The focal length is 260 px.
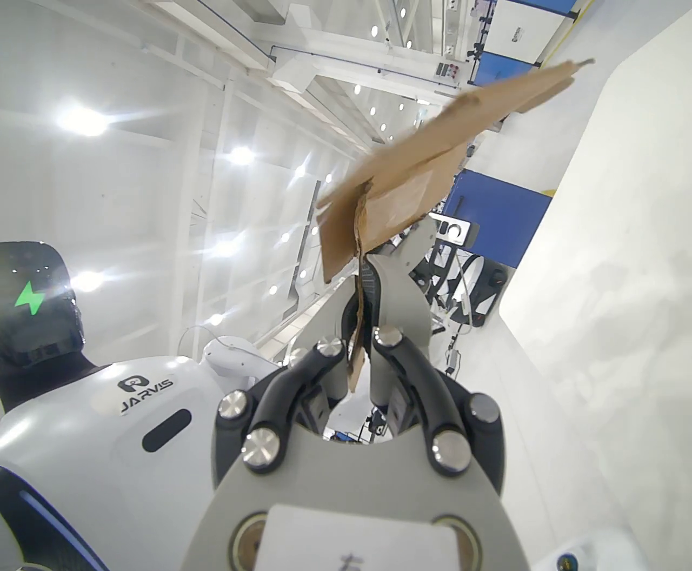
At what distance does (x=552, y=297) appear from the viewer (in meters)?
0.463

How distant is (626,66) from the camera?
470mm

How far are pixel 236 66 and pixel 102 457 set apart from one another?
566.8cm

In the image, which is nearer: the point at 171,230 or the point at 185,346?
the point at 171,230

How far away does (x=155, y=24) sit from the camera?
2989 millimetres

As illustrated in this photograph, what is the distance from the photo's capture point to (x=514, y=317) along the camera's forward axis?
56.7 cm

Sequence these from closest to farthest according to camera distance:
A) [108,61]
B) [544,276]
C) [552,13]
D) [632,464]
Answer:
1. [632,464]
2. [544,276]
3. [108,61]
4. [552,13]

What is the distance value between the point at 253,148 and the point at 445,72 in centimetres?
379.1

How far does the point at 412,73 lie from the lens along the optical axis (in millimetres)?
4588

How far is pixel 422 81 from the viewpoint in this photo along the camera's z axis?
4.584m

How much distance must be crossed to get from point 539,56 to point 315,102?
12.908 feet

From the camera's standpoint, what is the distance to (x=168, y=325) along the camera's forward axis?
173.48 inches

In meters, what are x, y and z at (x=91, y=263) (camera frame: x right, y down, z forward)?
(-3.517, -0.159, 3.184)

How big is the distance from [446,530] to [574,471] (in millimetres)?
1374

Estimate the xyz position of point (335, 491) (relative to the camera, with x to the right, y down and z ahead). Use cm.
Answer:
(-0.4, 4.4, 5.2)

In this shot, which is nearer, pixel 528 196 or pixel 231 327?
pixel 528 196

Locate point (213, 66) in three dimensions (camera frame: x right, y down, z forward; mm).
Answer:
(-2262, -3309, 3870)

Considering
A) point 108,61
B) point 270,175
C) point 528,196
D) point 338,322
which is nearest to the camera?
point 338,322

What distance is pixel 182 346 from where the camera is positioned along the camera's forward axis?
4757 mm

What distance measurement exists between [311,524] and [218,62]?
563.6 cm

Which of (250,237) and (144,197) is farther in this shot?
(250,237)

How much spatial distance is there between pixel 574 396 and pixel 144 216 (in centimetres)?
483.5

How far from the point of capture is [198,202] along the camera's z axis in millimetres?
4356
